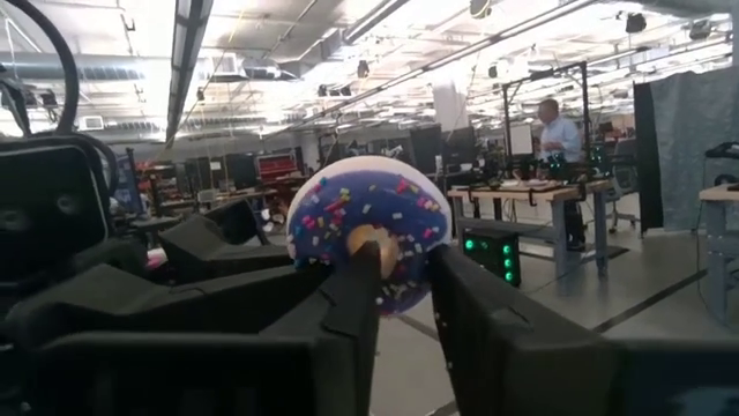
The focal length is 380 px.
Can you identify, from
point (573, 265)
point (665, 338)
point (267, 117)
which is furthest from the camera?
point (267, 117)

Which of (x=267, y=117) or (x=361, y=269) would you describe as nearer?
(x=361, y=269)

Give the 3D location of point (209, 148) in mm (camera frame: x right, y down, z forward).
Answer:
(-2099, -778, 5026)

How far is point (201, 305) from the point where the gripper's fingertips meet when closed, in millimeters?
61

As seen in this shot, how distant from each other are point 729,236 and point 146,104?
5760 mm

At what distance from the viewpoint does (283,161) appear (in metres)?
5.223

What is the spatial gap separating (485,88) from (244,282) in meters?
5.291

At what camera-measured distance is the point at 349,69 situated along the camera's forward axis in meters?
5.289

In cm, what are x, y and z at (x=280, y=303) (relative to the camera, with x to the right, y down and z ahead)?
(-2.5, 2.8, 11.1)

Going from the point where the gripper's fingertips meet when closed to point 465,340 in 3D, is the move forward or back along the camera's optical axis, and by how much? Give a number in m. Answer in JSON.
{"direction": "back", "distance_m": 0.032}

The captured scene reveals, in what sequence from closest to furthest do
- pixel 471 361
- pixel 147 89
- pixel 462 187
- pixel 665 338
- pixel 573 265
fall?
pixel 471 361, pixel 665 338, pixel 573 265, pixel 462 187, pixel 147 89

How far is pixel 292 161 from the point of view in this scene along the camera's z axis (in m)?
5.257

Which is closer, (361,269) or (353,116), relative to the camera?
(361,269)

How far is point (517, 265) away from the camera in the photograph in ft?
10.237

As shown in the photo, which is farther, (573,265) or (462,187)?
(462,187)

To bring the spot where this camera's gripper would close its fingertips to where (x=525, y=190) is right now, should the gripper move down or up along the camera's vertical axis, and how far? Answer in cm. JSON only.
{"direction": "up", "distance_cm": 15.2}

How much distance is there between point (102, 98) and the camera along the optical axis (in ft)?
14.982

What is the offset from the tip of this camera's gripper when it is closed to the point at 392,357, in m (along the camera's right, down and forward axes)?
(0.148, 0.906, 2.188)

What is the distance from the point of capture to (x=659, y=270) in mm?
3101

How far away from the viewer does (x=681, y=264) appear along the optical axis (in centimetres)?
318.3

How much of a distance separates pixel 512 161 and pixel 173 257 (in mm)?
3696

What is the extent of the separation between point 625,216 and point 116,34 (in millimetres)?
6130

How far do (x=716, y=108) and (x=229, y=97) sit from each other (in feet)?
17.686

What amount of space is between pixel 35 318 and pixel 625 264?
4068 mm

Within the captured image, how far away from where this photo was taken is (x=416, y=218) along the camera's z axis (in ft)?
0.338

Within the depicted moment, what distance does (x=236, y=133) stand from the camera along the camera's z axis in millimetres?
5147

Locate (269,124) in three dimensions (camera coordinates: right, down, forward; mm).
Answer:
(-1363, -1162, 5306)
